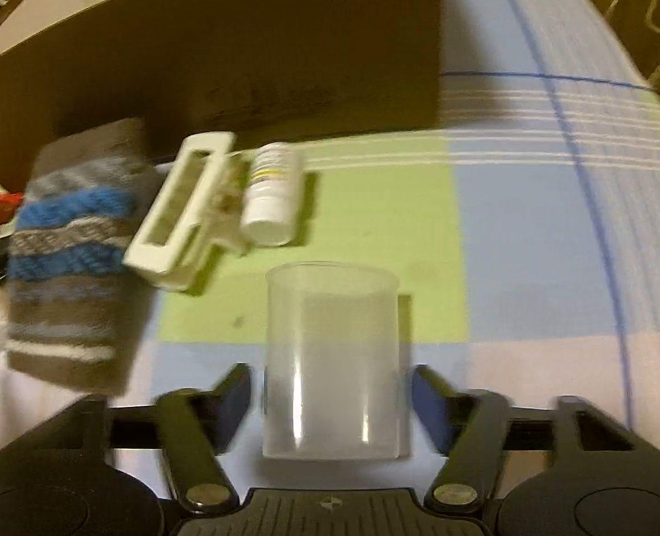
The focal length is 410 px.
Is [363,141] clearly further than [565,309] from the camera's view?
Yes

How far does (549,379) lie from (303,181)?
0.517 ft

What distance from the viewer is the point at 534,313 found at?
17.1 centimetres

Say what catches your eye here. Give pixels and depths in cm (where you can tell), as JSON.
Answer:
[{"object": "striped knitted pouch", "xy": [72, 265], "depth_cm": 18.2}, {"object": "clear plastic cup", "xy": [332, 333]}, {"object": "white hair clip", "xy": [186, 204], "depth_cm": 20.4}, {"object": "small white bottle", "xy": [273, 191], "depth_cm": 19.4}]

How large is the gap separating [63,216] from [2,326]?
8.5 centimetres

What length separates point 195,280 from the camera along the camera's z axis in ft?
0.686

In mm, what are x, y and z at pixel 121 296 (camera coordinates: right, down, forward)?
(-102, 14, 188)

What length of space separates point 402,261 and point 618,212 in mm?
122

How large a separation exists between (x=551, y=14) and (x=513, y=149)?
0.166 meters

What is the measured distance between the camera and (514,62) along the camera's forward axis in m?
0.240

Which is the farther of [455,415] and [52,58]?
[52,58]

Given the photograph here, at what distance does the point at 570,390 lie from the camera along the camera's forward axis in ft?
0.501

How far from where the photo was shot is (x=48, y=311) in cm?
18.2

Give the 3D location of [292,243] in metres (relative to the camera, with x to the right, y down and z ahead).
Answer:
(-0.018, -0.012, 0.209)

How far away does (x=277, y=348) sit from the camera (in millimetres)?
127

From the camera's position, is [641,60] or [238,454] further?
[641,60]

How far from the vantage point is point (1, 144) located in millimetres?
218

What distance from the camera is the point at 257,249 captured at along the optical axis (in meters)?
0.211
